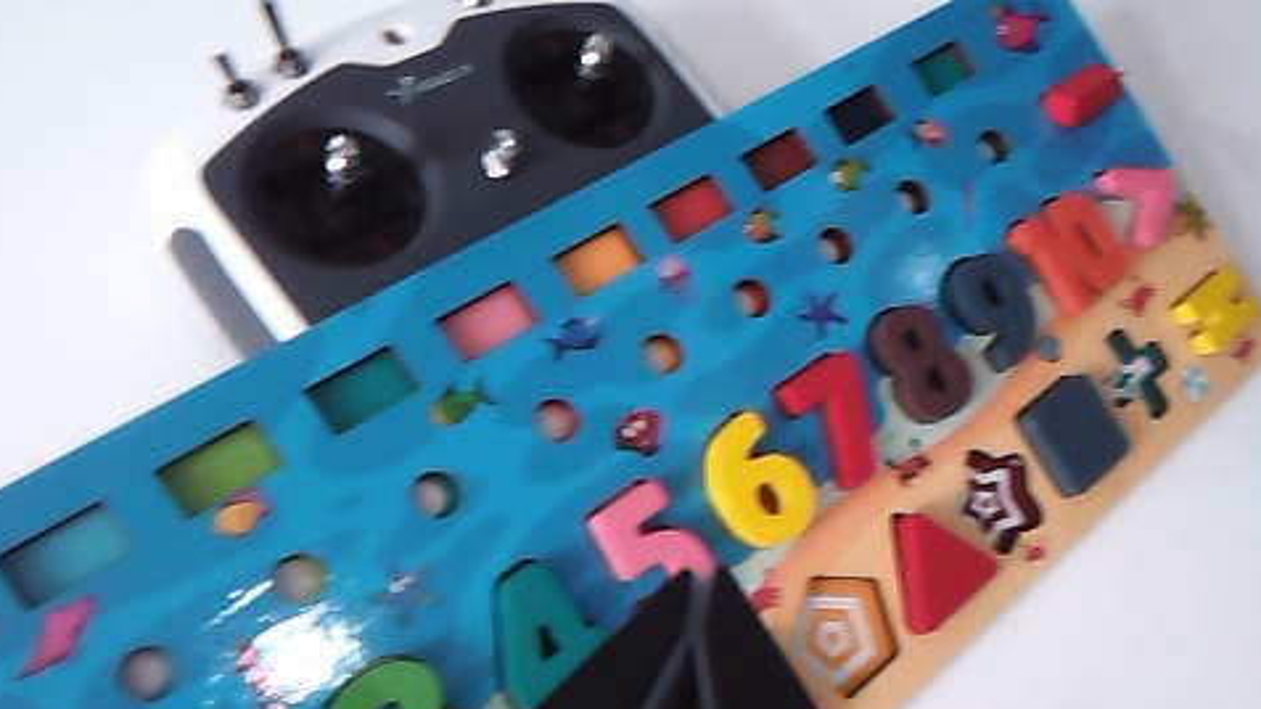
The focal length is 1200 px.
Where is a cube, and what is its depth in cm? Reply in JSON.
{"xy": [1074, 432], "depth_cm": 38.0}
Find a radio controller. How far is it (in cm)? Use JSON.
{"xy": [413, 146], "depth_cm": 33.4}
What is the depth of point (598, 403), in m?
0.32
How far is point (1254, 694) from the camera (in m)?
0.38
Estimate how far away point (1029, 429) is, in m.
0.37
